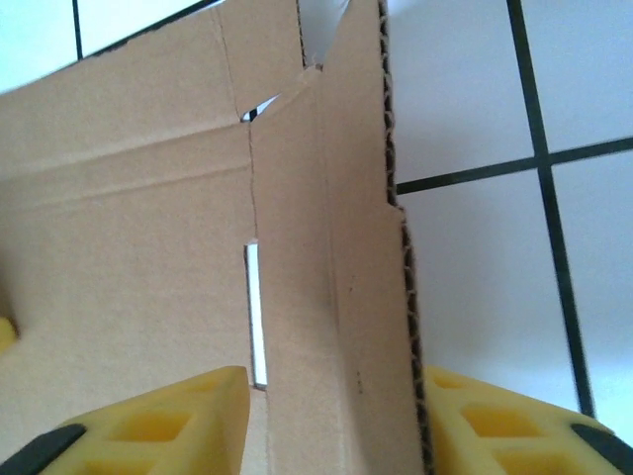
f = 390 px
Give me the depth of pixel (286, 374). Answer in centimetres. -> Estimated at 15.1 centimeters.
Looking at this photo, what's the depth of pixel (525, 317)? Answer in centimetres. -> Somewhere near 12.2 centimeters.
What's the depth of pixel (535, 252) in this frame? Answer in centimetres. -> About 12.1 centimeters from the camera.
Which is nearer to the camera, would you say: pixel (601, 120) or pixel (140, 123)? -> Pixel (601, 120) is nearer.
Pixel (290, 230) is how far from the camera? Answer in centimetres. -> 15.1 centimeters from the camera.
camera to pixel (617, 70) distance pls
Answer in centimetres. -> Roughly 11.4 centimeters from the viewpoint.
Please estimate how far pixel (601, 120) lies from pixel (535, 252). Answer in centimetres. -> 4.3 centimeters
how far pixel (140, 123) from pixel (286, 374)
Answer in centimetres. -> Straight line: 13.5 centimeters.
